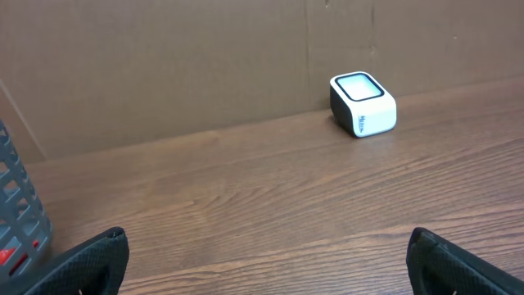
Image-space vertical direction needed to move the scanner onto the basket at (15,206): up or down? Down
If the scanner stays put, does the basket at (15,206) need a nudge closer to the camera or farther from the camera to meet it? Farther
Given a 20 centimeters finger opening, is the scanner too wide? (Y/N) N
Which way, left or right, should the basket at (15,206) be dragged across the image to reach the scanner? Right
